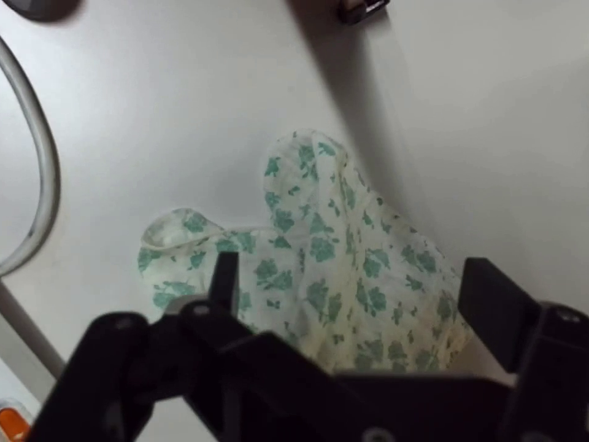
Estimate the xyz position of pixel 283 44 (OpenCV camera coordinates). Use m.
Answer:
(-0.007, -0.111, 0.284)

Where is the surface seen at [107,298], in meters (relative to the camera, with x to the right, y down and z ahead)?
(-0.121, 0.050, 0.285)

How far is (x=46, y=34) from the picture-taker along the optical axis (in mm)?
254

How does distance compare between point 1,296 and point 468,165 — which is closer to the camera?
point 1,296

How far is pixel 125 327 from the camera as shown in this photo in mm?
105

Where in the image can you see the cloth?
(328, 246)

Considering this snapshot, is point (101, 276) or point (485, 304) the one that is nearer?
point (485, 304)

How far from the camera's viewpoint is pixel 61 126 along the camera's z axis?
0.26m

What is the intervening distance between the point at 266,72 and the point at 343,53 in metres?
0.05

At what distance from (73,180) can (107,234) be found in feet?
0.13

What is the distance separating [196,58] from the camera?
274mm

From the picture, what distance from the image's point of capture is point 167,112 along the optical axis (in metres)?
0.28

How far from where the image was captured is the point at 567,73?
328 millimetres

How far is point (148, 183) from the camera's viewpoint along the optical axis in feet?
0.92

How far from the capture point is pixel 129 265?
28.5 centimetres

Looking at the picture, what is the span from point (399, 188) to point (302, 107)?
3.43 inches

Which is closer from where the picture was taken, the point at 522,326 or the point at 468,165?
the point at 522,326

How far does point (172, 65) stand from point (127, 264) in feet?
0.42
